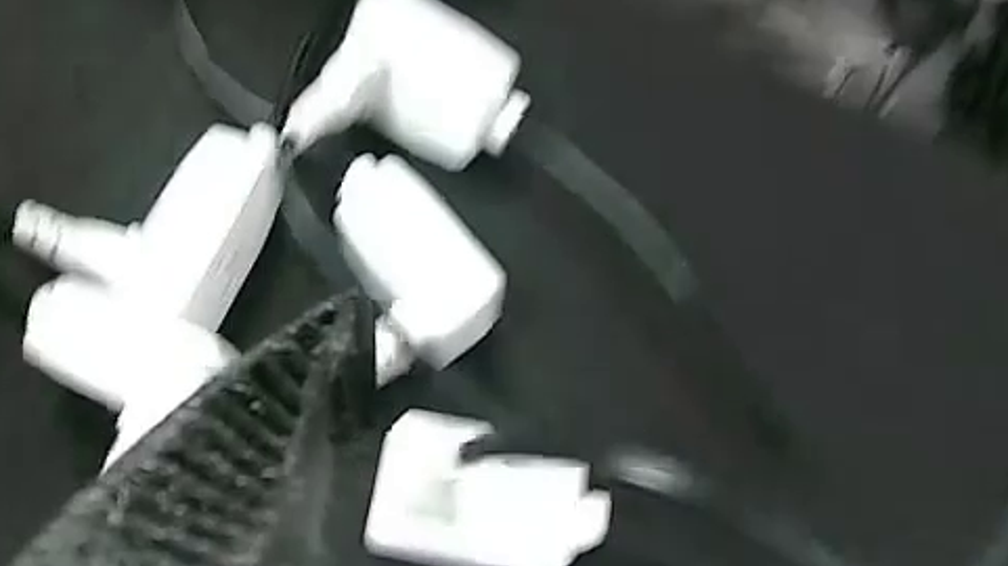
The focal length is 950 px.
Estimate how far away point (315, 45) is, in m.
0.295
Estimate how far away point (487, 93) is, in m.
0.263
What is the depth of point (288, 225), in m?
0.268
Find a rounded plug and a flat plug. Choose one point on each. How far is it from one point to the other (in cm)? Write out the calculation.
Rounded plug: at (415, 256), depth ≈ 24.3 cm
Flat plug: at (483, 504), depth ≈ 23.6 cm
Difference in the image plane ≈ 6.3 cm
Depth difference = 24.3 - 23.6 = 0.7 cm
Distance = √(difference in the image plane² + depth difference²) = √(6.3² + 0.7²) = 6.3 cm
